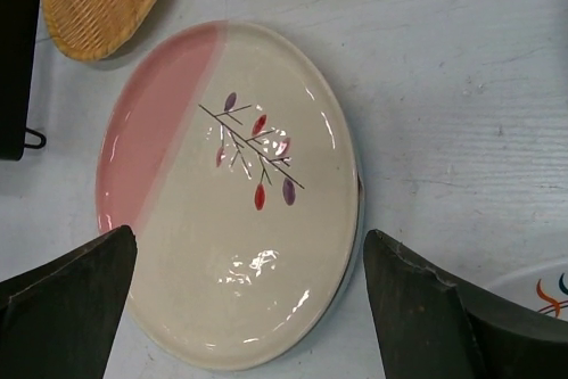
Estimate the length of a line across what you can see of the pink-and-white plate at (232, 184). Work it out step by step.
Real span ~ 20.6 cm
Edge pixels: (173, 36), (285, 350)
Span in pixels = sqrt((285 - 173)**2 + (350 - 36)**2) = 333 px
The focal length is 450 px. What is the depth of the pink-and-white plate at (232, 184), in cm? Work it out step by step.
Distance from the camera = focal length * real span / span in pixels = 450 * 20.6 / 333 = 27.8 cm
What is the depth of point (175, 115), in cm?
29.6
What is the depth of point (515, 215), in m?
0.20
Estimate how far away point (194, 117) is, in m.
0.29
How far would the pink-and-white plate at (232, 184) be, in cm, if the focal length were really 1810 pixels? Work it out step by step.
Distance from the camera = focal length * real span / span in pixels = 1810 * 20.6 / 333 = 112.0 cm
